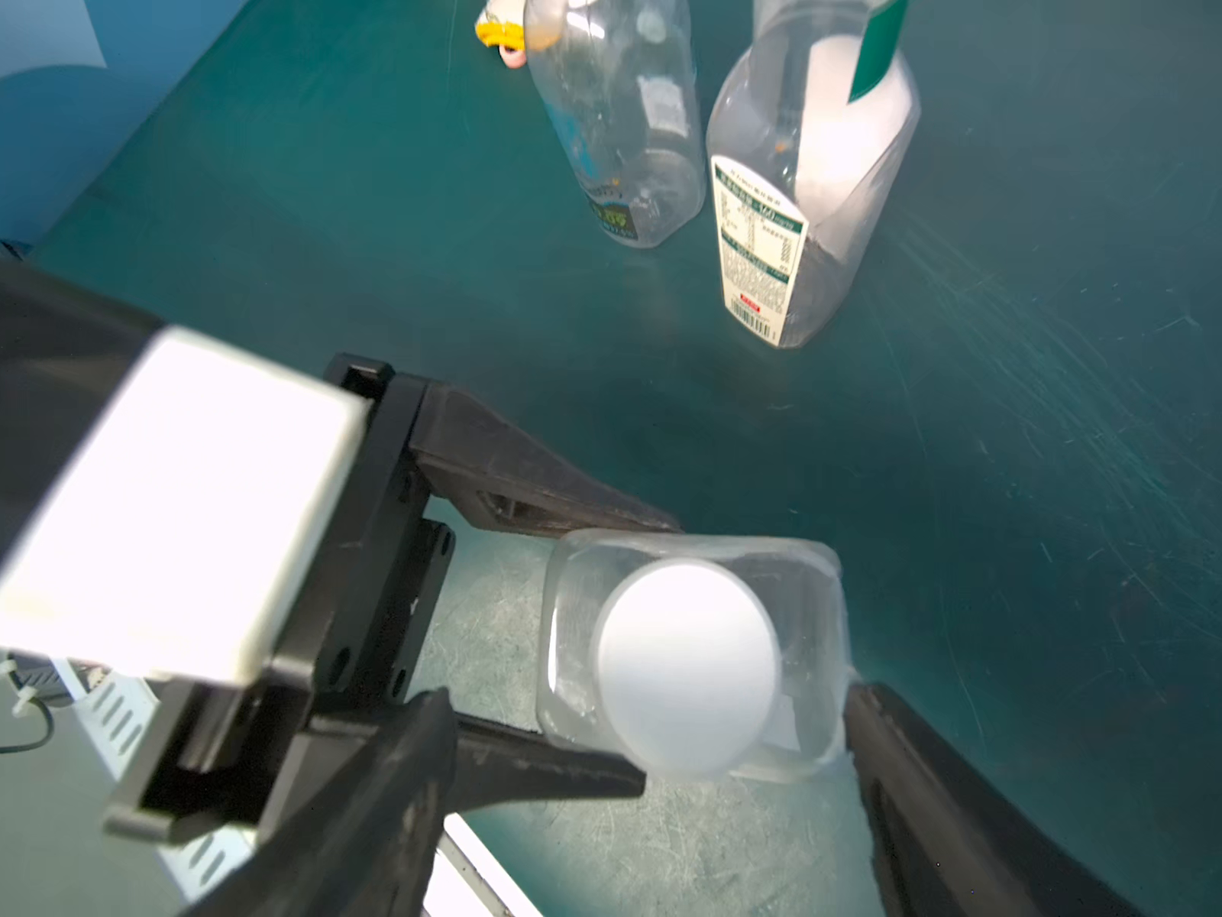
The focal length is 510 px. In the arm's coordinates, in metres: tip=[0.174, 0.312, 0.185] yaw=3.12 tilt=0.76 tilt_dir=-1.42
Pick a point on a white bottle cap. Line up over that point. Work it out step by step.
White bottle cap: at (689, 663)
Spot straight below the gripper: (648, 716)
Error right in the image ~ 0.008 m
Error up in the image ~ 0.009 m
Image right, in the arm's axes = (cos(yaw), sin(yaw)) = (cos(3.12), sin(3.12)) = (-1.000, 0.022)
Image up, in the arm's axes = (-sin(yaw), cos(yaw)) = (-0.022, -1.000)
Move = error right * image right + error up * image up = 0.008 * (-1.000, 0.022) + 0.009 * (-0.022, -1.000) = (-0.008, -0.009) m
New position = tip + move = (0.174, 0.312) + (-0.008, -0.009) = (0.166, 0.303) m
Distance to move = sqrt((-0.008)**2 + (-0.009)**2) = 0.012 m
Lined up already (within 0.02 m)? 0.012 < 0.02, so yes
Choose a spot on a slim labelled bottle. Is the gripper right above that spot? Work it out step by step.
Slim labelled bottle: at (612, 68)
Spot straight below the gripper: (648, 716)
Error right in the image ~ -0.024 m
Error up in the image ~ 0.212 m
Image right, in the arm's axes = (cos(yaw), sin(yaw)) = (cos(3.12), sin(3.12)) = (-1.000, 0.022)
Image up, in the arm's axes = (-sin(yaw), cos(yaw)) = (-0.022, -1.000)
Move = error right * image right + error up * image up = -0.024 * (-1.000, 0.022) + 0.212 * (-0.022, -1.000) = (0.019, -0.213) m
New position = tip + move = (0.174, 0.312) + (0.019, -0.213) = (0.193, 0.099) m
Distance to move = sqrt(0.019**2 + (-0.213)**2) = 0.214 m
Lined up (within 0.02 m)? 0.214 >= 0.02, so no
